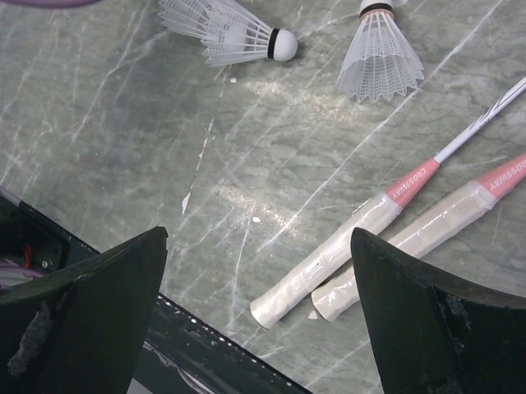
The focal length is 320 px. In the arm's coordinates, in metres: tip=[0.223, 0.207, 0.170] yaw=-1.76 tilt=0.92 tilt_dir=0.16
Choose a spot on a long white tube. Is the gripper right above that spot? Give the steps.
Long white tube: at (375, 215)
Where the gripper would land: (336, 210)
Error right in the picture ≈ 0.036 m
Error up in the picture ≈ -0.001 m
Picture right, in the arm's axes = (cos(yaw), sin(yaw)) = (cos(-1.76), sin(-1.76)) = (-0.188, -0.982)
Picture up, in the arm's axes = (-sin(yaw), cos(yaw)) = (0.982, -0.188)
Move = error right * picture right + error up * picture up = 0.036 * (-0.188, -0.982) + (-0.001) * (0.982, -0.188) = (-0.008, -0.035) m
Goal = tip + move = (0.223, 0.207) + (-0.008, -0.035) = (0.215, 0.172) m
Distance to move = sqrt((-0.008)^2 + (-0.035)^2) = 0.036 m
Lined up (within 0.02 m)? 0.036 >= 0.02, so no
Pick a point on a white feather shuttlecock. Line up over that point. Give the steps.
White feather shuttlecock: at (382, 65)
Where the gripper would land: (336, 210)
Error right in the picture ≈ 0.038 m
Error up in the picture ≈ 0.123 m
Picture right, in the arm's axes = (cos(yaw), sin(yaw)) = (cos(-1.76), sin(-1.76)) = (-0.188, -0.982)
Picture up, in the arm's axes = (-sin(yaw), cos(yaw)) = (0.982, -0.188)
Move = error right * picture right + error up * picture up = 0.038 * (-0.188, -0.982) + 0.123 * (0.982, -0.188) = (0.114, -0.060) m
Goal = tip + move = (0.223, 0.207) + (0.114, -0.060) = (0.337, 0.147) m
Distance to move = sqrt(0.114^2 + (-0.060)^2) = 0.129 m
Lined up before moving (within 0.02 m)? 0.129 >= 0.02, so no
